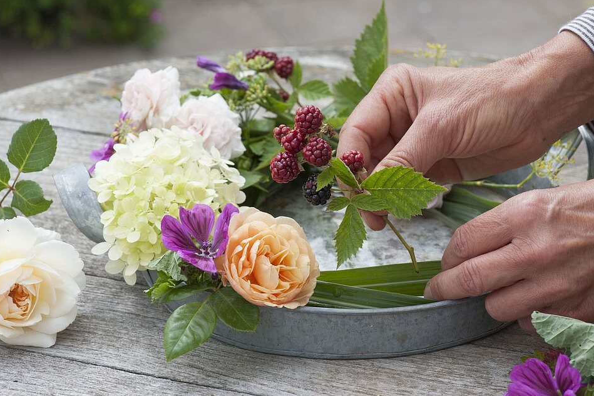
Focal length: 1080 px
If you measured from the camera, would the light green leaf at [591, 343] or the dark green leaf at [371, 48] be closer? Should be the light green leaf.
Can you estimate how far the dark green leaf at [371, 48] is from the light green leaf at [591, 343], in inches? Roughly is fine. 14 in or so.
